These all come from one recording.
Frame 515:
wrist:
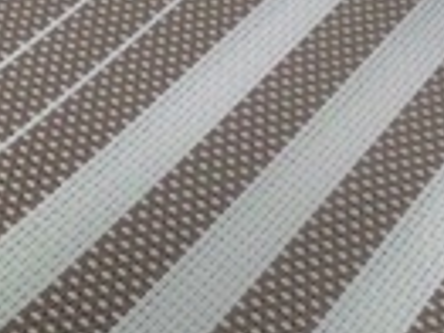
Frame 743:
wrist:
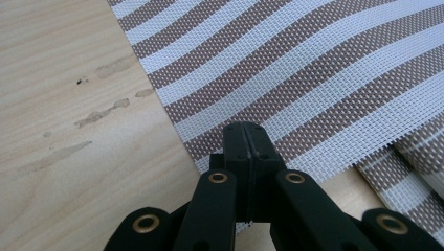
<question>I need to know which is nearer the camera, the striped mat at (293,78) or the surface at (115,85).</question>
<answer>striped mat at (293,78)</answer>
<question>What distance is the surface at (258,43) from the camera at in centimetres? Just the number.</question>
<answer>11.5</answer>
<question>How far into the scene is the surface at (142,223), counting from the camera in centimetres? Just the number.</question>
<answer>5.8</answer>
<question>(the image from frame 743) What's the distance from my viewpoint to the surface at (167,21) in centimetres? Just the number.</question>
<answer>14.2</answer>
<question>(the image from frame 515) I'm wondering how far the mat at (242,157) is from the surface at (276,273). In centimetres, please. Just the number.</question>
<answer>2.2</answer>
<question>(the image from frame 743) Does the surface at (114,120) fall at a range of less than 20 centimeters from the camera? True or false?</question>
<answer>True</answer>
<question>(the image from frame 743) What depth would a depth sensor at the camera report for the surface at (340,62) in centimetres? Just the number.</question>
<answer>9.8</answer>
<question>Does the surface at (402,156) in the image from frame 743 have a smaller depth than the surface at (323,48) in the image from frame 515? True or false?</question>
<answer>True</answer>
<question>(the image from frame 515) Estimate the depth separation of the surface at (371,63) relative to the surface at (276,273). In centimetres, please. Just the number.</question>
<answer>2.5</answer>
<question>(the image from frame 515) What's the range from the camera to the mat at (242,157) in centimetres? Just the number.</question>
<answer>12.9</answer>
